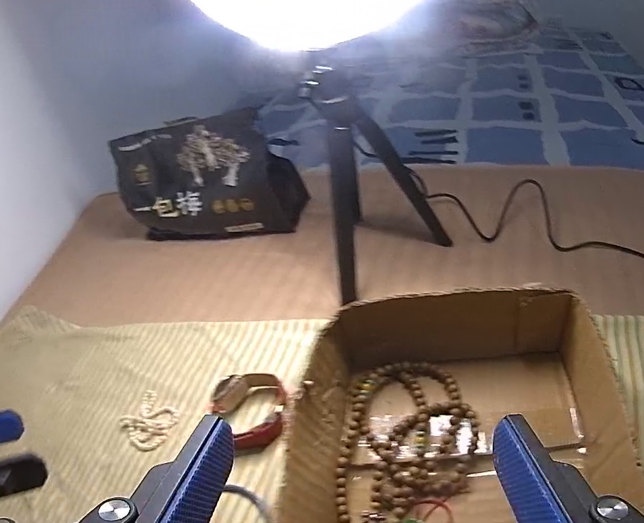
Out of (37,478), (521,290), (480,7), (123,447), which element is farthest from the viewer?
(480,7)

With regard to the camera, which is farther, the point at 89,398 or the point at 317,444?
the point at 89,398

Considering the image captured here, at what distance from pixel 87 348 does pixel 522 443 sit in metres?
0.45

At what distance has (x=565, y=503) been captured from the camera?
0.07 m

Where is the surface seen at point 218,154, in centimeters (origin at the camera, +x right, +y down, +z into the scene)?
(-11.1, -11.5, 45.2)

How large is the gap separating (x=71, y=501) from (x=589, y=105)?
865 millimetres

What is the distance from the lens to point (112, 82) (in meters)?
0.72

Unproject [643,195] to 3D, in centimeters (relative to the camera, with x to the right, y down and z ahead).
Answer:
(34.2, -8.1, 37.8)

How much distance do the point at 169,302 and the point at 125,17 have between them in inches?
25.13

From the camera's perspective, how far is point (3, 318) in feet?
1.73

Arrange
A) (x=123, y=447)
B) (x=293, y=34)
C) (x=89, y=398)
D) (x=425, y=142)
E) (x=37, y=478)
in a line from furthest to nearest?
(x=425, y=142) > (x=89, y=398) > (x=123, y=447) > (x=293, y=34) > (x=37, y=478)

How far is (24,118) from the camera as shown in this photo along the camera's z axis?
56.3 centimetres

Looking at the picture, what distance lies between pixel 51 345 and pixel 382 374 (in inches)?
15.58

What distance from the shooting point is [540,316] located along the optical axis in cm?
25.3

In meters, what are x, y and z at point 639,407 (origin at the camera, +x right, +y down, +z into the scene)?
(0.203, 0.090, 0.217)

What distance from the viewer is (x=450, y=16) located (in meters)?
0.87

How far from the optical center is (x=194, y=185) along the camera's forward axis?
0.48 m

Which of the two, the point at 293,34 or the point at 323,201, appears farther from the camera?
the point at 323,201

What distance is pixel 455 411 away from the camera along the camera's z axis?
0.797 feet

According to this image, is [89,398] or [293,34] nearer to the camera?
[293,34]

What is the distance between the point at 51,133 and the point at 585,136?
0.83 metres

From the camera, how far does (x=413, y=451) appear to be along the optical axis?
0.24m

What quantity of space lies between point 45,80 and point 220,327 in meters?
0.56
